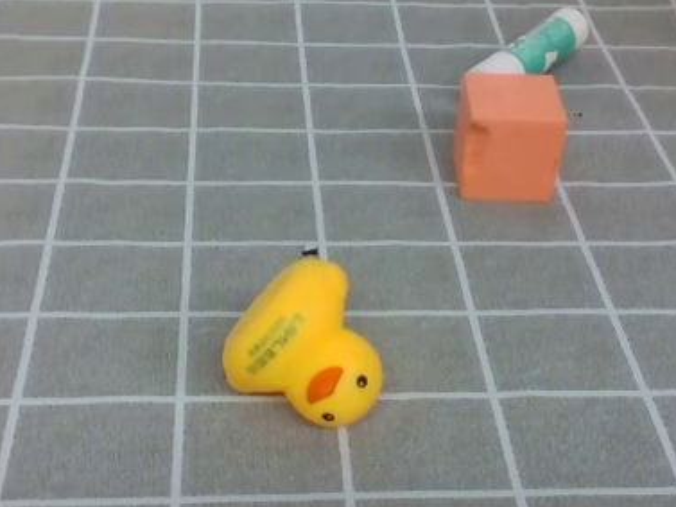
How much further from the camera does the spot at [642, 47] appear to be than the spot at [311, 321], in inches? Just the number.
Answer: 8.6
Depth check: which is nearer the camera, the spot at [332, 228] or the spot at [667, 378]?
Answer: spot at [667, 378]
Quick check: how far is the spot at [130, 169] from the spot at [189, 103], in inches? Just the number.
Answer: 2.3
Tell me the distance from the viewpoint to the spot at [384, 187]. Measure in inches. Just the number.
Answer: 17.4
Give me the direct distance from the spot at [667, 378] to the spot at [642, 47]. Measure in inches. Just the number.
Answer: 9.6
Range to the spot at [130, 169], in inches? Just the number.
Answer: 17.4
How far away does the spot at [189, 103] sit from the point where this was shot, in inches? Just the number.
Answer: 19.2
